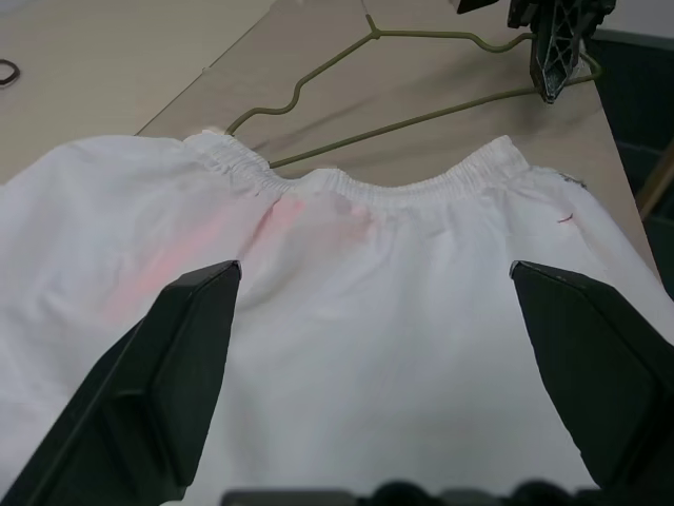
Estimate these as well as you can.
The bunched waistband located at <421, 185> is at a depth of 10.6 inches.
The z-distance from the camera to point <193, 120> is 14.4 inches.
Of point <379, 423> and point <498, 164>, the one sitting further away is point <498, 164>.
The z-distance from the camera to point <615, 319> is 2.8 inches.
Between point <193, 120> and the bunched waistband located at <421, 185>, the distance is 8.6 inches.
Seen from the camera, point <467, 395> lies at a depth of 7.0 inches.
